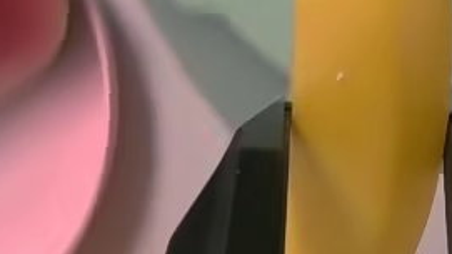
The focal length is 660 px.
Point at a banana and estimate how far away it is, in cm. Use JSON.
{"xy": [364, 112], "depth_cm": 11.7}
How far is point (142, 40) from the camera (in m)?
0.285
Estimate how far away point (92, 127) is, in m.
0.287
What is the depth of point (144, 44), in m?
0.285
